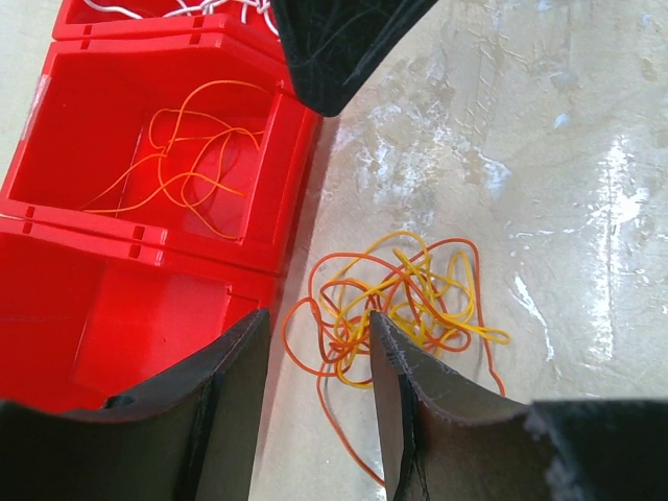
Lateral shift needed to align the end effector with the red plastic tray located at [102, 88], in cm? 16.1 centimeters to the left.
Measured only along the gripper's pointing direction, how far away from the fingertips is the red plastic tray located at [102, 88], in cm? Approx. 20.1 centimeters.
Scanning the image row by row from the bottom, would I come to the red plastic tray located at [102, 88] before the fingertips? No.
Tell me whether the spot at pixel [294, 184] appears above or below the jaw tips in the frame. Above.
